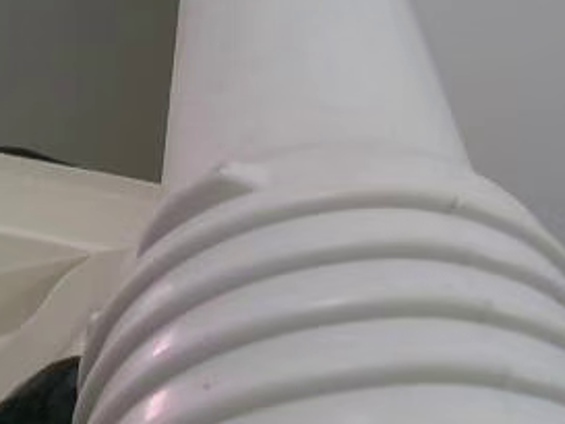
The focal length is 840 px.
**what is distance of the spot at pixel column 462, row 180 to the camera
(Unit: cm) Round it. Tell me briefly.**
Estimated at 7 centimetres.

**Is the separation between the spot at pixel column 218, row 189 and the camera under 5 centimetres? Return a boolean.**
false

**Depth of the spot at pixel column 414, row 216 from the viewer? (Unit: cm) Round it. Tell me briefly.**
The camera is 6 centimetres from the spot at pixel column 414, row 216.

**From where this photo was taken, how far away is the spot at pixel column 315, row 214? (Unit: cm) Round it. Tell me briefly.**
Looks like 6 centimetres.

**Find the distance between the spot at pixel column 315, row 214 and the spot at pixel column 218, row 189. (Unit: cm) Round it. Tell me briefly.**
Just about 1 centimetre.

